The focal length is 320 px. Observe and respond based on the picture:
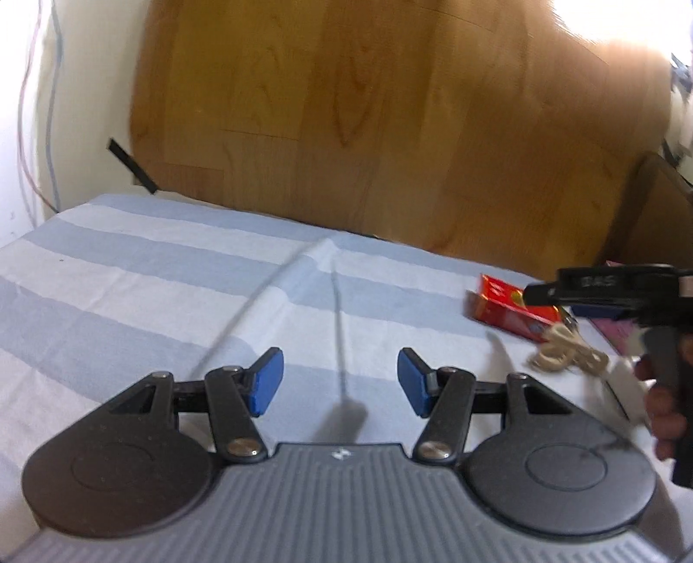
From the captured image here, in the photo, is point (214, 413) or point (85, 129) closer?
point (214, 413)

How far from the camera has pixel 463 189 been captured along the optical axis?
359mm

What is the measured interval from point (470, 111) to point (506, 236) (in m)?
0.18

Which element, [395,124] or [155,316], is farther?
[395,124]

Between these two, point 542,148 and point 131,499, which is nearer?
point 131,499

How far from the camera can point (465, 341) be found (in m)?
0.24

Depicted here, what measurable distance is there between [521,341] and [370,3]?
36.4 centimetres

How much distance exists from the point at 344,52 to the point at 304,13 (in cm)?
6.5

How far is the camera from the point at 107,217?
0.996 ft

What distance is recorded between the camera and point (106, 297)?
0.20 m

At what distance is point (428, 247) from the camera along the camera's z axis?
0.41m

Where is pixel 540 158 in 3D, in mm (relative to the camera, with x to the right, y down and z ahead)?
(253, -151, 327)

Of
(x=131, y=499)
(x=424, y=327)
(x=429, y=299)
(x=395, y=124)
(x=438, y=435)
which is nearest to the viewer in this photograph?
(x=131, y=499)

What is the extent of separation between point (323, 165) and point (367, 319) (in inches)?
7.66

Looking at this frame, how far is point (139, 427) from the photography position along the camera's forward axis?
0.06 meters

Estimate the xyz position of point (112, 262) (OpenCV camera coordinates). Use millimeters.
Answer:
(-199, -15, 235)

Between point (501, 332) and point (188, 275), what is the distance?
0.27 meters

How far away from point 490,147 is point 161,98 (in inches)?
15.59

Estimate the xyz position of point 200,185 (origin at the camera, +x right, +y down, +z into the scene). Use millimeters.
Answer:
(-172, -117, 366)

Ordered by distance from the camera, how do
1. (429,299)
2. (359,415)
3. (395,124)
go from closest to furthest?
(359,415)
(429,299)
(395,124)

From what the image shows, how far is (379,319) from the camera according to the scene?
0.24m

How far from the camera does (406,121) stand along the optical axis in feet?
1.03

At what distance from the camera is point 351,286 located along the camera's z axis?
0.28 meters
